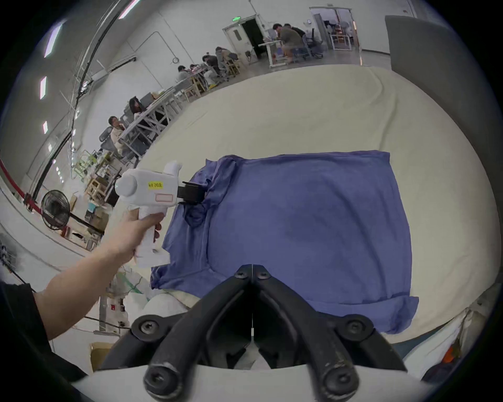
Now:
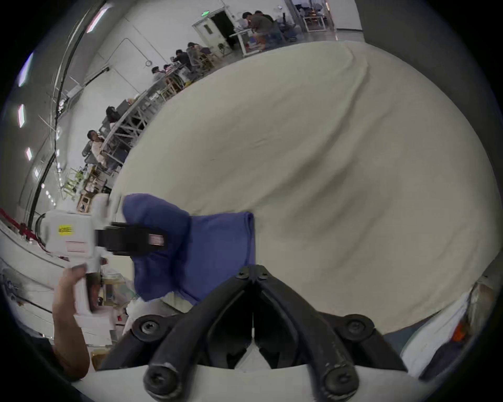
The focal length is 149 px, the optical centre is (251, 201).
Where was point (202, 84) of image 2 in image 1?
[228, 90]
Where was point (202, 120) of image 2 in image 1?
[235, 128]
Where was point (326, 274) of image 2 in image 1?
[348, 286]
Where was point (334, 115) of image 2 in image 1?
[364, 146]
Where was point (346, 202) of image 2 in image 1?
[369, 227]
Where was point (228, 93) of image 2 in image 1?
[261, 105]
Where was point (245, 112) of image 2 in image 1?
[281, 129]
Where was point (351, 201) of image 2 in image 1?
[373, 226]
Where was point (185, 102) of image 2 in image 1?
[214, 106]
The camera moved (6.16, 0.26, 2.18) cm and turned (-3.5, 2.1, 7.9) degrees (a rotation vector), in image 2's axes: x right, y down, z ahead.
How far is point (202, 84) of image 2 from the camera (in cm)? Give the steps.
Same point in image 1: (228, 90)
Lens distortion: too large to triangulate
Estimated depth: about 78.9 cm
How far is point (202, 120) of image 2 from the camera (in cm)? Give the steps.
Same point in image 1: (235, 128)
Lens distortion: too large to triangulate
Estimated depth: about 48.1 cm
